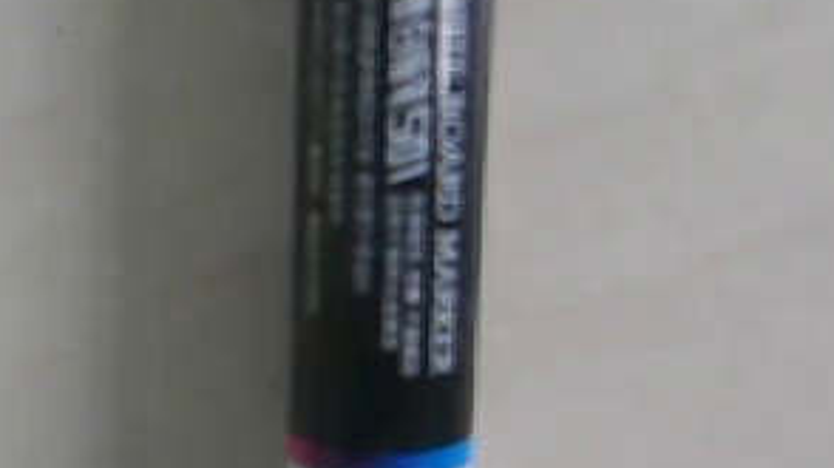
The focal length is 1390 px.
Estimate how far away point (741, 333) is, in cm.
12.2
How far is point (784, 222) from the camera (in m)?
0.119
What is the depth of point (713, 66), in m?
0.115
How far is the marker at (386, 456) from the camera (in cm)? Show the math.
Real size ≈ 1.3 cm
Opposite edges: (290, 454), (471, 458)
Size in pixels = √((471 − 290)² + (458 − 454)²) = 181 px
Depth = focal length × real size ÷ size in pixels = 1390 × 1.3 ÷ 181 = 10.0 cm
